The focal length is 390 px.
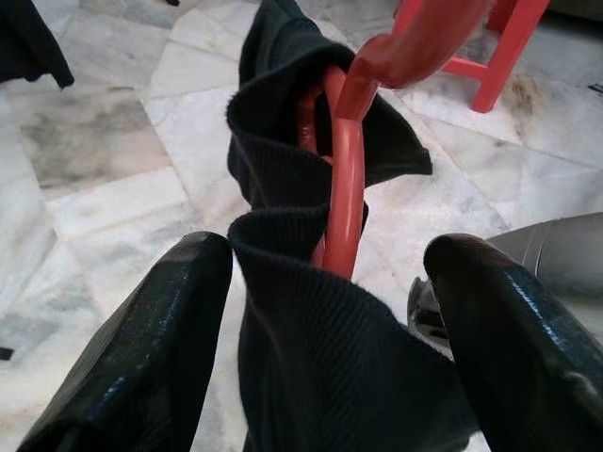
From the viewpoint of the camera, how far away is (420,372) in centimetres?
7.7

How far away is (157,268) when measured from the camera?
0.239 ft

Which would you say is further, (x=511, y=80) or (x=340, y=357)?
(x=511, y=80)

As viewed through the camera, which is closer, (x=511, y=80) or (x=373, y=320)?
(x=373, y=320)

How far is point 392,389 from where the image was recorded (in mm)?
72

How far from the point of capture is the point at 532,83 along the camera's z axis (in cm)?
107.4

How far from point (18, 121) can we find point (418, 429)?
1.194m

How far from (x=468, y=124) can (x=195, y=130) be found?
28.37 inches

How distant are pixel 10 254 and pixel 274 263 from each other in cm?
98.0

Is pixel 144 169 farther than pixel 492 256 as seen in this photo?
Yes

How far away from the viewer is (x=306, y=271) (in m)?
0.073

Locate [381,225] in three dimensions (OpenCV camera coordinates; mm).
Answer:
(175, 0, 877)

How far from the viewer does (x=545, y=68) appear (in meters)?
1.098

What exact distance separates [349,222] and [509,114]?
3.700 feet

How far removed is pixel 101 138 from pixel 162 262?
102.4cm

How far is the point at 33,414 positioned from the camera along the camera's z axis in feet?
2.294

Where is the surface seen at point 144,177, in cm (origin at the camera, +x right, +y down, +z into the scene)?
(-38.9, -11.6, 91.4)

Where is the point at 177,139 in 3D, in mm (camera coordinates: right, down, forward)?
(-326, -218, 964)

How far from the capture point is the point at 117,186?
0.898 meters

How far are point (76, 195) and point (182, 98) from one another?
36.6 centimetres

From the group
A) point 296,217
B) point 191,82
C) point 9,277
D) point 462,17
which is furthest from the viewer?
point 191,82

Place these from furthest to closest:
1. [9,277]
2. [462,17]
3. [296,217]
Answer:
[9,277] > [296,217] > [462,17]

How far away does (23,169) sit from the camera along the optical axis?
90.1 cm
